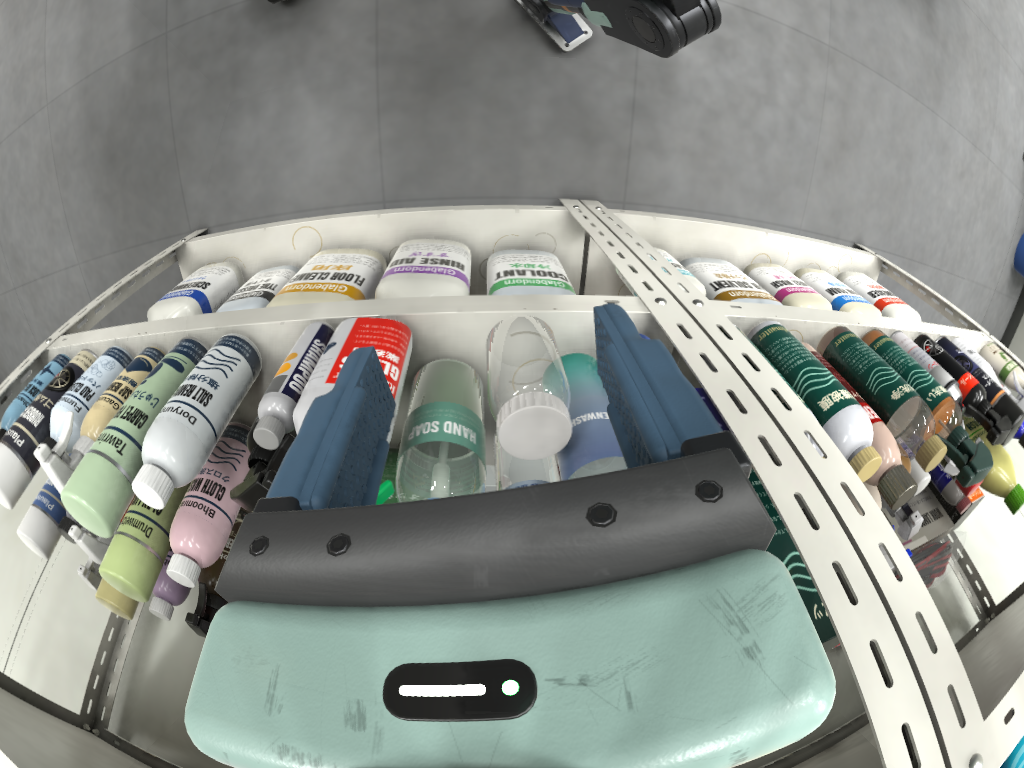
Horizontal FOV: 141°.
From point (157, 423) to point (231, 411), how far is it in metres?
0.08

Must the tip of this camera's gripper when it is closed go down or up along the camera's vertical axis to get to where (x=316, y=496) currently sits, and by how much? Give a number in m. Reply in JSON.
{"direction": "down", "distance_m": 0.036}

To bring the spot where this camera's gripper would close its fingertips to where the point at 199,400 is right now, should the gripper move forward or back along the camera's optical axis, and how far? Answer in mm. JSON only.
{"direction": "forward", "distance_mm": 125}

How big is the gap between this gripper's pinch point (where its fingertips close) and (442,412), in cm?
18.6

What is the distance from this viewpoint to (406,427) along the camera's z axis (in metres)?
0.34

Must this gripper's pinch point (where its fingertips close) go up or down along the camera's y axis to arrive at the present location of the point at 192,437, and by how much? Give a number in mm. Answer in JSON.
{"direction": "down", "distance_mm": 51}

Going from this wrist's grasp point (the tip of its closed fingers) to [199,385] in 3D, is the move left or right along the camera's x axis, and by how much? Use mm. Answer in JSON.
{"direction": "left", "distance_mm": 258}

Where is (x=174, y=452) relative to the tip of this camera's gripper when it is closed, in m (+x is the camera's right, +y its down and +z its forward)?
(-0.246, 0.061, 0.087)

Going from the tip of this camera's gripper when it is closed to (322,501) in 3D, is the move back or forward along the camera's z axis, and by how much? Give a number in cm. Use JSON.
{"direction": "back", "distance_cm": 6.5}

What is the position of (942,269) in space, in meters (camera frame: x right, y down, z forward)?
(1.568, -0.417, 0.893)

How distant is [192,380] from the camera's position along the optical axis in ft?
0.94

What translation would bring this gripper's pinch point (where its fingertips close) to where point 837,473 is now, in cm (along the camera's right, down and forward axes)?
(22.0, 6.8, 5.6)

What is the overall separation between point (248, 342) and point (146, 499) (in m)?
0.19

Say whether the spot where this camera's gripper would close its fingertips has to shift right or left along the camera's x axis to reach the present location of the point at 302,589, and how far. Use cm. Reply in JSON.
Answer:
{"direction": "left", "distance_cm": 2.5}

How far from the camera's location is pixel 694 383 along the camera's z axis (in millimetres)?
437

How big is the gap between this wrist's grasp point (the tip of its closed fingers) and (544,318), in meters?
0.23

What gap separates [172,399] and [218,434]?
0.169ft

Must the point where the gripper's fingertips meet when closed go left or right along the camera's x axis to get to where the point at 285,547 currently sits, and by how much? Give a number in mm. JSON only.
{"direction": "left", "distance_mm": 31}

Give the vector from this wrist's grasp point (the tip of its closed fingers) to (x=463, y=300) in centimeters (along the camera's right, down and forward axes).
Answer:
(-3.7, -6.9, 23.6)

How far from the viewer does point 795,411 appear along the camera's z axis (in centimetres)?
26.0
